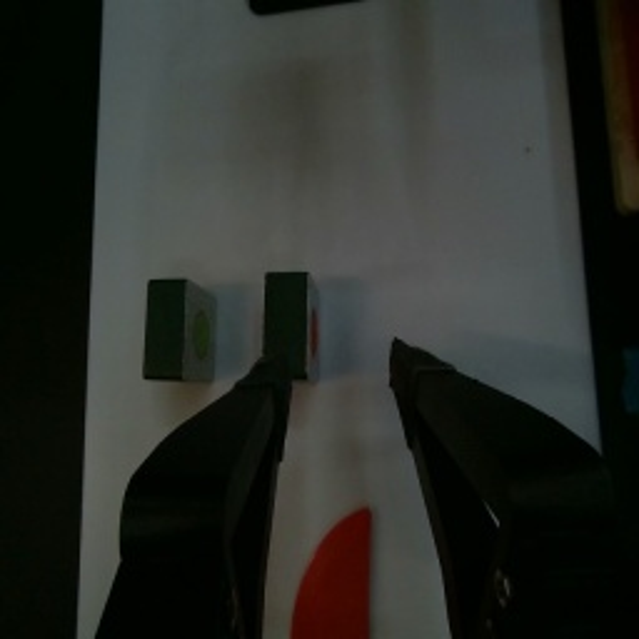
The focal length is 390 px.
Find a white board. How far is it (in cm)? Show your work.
Position in the image: (350, 175)
Edges: (91, 319), (587, 319)
Apparent size = 587 - 91 = 496 px
Physical size: about 27.4 cm
Depth = focal length * physical size / apparent size = 390 * 27.4 / 496 = 21.5 cm
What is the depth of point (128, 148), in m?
0.24
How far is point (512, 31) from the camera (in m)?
0.22
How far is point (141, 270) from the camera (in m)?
0.23
